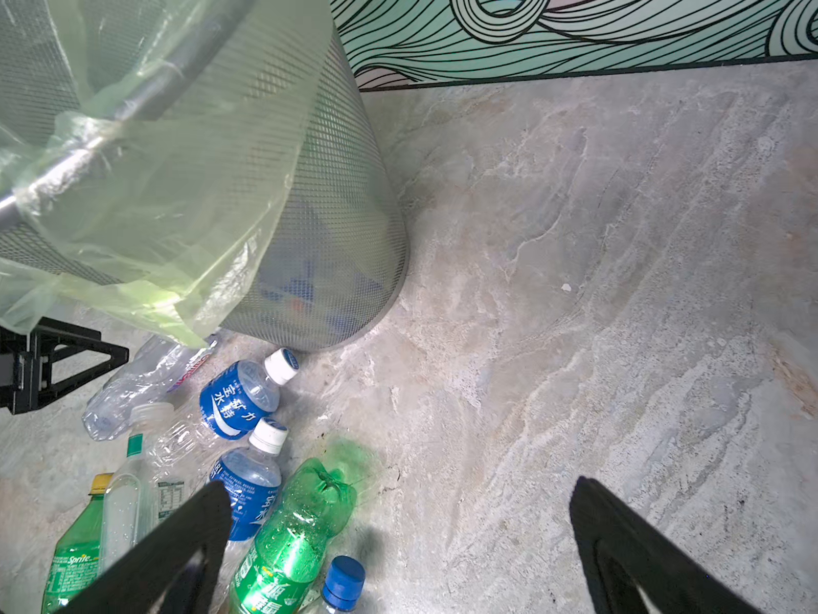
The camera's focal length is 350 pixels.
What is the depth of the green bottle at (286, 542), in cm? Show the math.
Real span ≈ 5.6 cm
Edges: (261, 528), (322, 562)
Apparent span = sqrt((322 - 261)^2 + (562 - 528)^2) = 70 px
Depth = focal length * real span / apparent span = 350 * 5.6 / 70 = 28.0 cm
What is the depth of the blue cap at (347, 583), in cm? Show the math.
Real span ≈ 2.9 cm
Edges: (326, 578), (362, 587)
Apparent span = sqrt((362 - 326)^2 + (587 - 578)^2) = 37 px
Depth = focal length * real span / apparent span = 350 * 2.9 / 37 = 27.4 cm
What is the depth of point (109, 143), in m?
0.115
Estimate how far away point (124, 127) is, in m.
0.115
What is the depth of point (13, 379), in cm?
28.1
